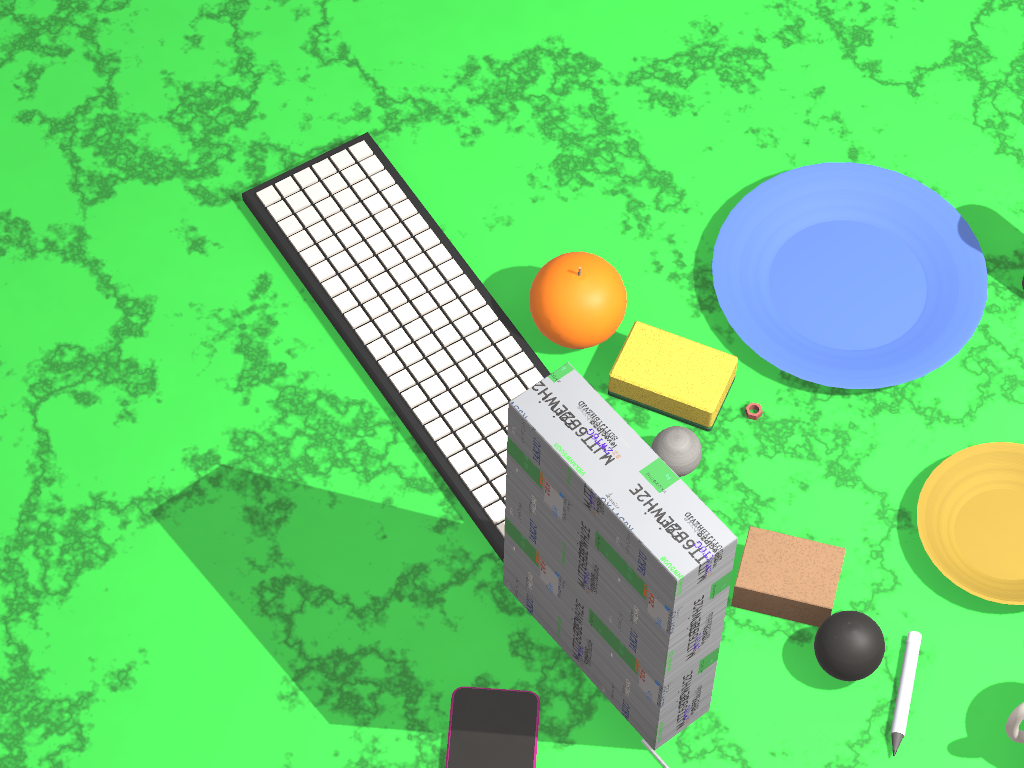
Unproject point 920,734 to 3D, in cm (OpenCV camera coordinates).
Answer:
(32.6, 28.0, 236.1)

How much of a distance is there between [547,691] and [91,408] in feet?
1.535

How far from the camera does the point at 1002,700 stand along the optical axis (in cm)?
237.8

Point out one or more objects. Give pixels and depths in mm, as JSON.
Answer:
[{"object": "box", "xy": [788, 577], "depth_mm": 2394}, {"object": "sponge", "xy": [672, 376], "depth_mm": 2500}]

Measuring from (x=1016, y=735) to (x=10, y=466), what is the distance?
85.7cm

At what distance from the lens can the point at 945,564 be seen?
242.3cm

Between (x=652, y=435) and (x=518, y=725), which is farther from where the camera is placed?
(x=652, y=435)

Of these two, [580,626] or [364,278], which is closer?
[580,626]

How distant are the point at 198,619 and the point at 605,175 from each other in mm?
566

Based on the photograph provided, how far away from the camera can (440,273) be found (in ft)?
8.451

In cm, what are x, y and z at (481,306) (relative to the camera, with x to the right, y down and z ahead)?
(-2.6, -6.7, 255.8)

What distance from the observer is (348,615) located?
7.905 ft

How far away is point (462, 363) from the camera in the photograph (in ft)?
8.276

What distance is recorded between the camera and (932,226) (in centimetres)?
261.3

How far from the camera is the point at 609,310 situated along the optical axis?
250.3 centimetres

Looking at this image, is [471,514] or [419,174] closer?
[471,514]

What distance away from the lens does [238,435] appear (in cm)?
250.0

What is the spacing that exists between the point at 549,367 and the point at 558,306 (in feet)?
0.226
